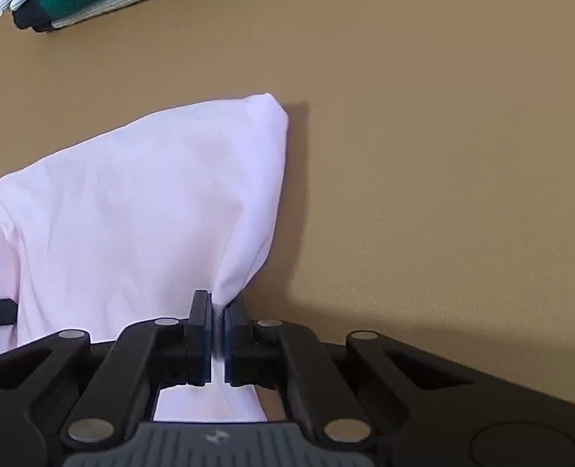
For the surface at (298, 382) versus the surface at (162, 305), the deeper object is the surface at (162, 305).
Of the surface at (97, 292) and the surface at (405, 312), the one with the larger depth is the surface at (97, 292).
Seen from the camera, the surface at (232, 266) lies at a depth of 6.4 inches.
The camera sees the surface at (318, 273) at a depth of 6.6 inches.
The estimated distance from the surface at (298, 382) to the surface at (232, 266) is 3.6 inches.
